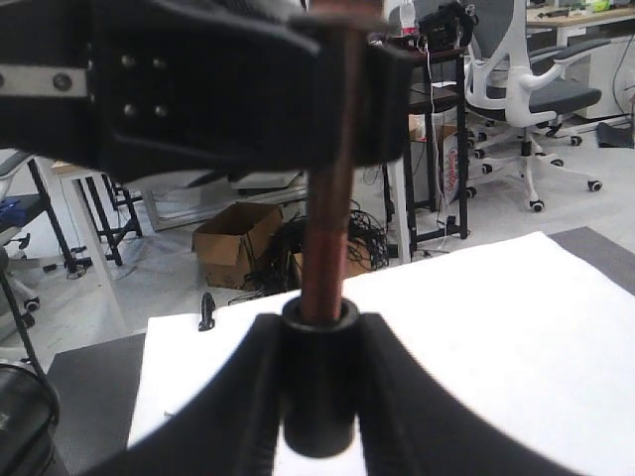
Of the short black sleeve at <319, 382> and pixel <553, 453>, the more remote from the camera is pixel <553, 453>.
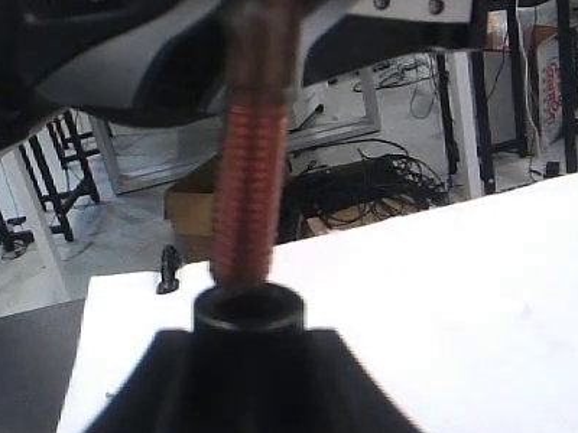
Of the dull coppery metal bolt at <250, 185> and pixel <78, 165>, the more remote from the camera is pixel <78, 165>.
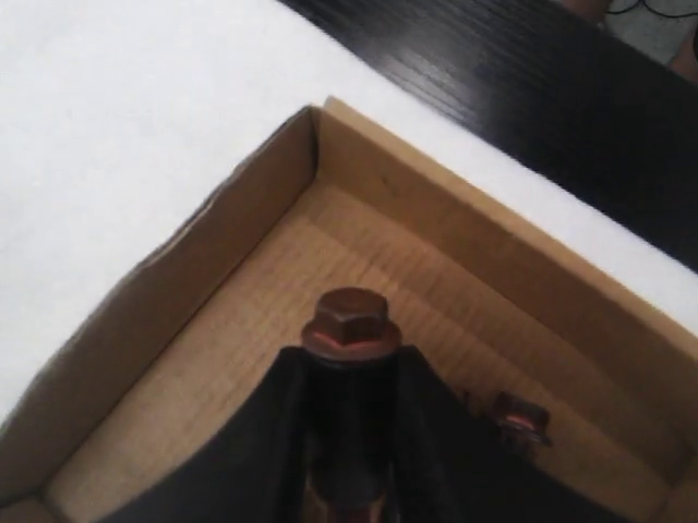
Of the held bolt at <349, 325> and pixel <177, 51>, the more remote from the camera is pixel <177, 51>.
